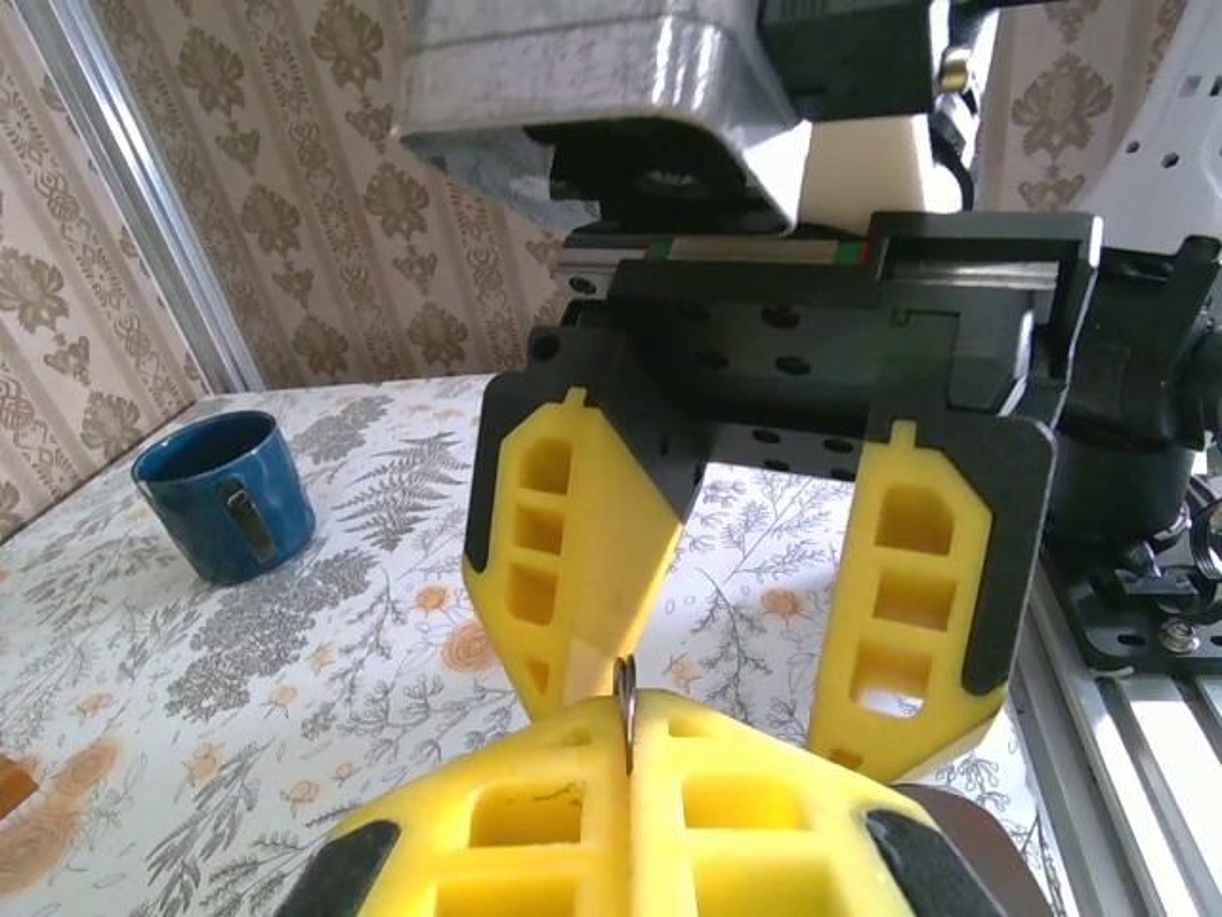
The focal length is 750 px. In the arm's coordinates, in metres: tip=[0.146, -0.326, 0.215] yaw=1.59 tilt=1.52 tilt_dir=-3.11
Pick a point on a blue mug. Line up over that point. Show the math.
Blue mug: pixel (218, 482)
Spot straight below the gripper: below the image
Offset right in the image: about -0.264 m
Offset up in the image: about 0.312 m
Image right, in the arm's axes = (cos(yaw), sin(yaw)) = (cos(1.59), sin(1.59)) = (-0.019, 1.000)
Image up, in the arm's axes = (-sin(yaw), cos(yaw)) = (-1.000, -0.019)
Move = offset right * image right + offset up * image up = -0.264 * (-0.019, 1.000) + 0.312 * (-1.000, -0.019) = (-0.307, -0.270) m
Target = tip + move = (0.146, -0.326) + (-0.307, -0.270) = (-0.161, -0.596) m
Distance to move = sqrt((-0.307)^2 + (-0.270)^2) = 0.409 m
Already lined up (within 0.02 m)? 0.409 >= 0.02, so no
